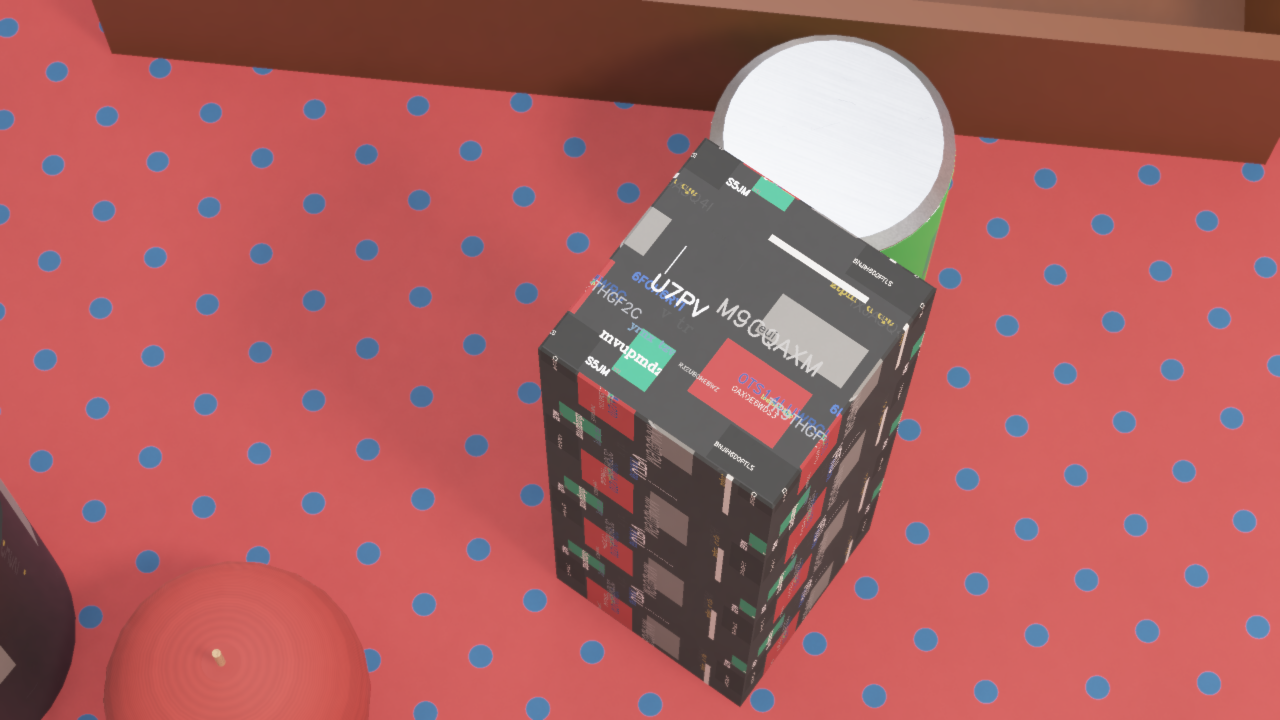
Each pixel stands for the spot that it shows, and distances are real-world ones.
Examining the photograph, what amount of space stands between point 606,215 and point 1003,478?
16.1 cm

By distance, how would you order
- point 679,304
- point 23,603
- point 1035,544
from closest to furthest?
point 679,304 → point 23,603 → point 1035,544

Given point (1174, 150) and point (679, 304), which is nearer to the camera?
point (679, 304)

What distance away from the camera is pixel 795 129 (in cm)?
81.8

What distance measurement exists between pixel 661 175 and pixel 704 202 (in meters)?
0.231

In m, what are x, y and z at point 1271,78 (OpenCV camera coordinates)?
(0.203, -0.090, 0.878)

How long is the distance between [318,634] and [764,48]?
0.244m

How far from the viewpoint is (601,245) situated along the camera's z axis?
0.924m

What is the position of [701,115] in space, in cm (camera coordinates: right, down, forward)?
(2.1, -8.4, 94.2)

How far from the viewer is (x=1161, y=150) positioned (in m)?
0.934

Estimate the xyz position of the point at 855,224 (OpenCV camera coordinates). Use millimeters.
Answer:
(64, -40, 807)

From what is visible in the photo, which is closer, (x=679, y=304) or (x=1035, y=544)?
(x=679, y=304)

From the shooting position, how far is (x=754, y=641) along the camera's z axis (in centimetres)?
79.9

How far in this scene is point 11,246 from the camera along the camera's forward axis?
92.3cm

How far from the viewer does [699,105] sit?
0.939m

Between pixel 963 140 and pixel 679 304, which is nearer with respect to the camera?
pixel 679 304

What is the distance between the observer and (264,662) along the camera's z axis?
31.39 inches

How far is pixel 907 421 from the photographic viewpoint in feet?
2.960

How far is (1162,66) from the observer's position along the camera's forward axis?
87.8cm

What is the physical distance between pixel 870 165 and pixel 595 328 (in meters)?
0.155

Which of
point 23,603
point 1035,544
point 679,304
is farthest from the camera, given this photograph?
point 1035,544

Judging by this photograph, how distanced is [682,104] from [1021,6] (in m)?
0.125

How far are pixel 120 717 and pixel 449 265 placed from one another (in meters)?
0.200
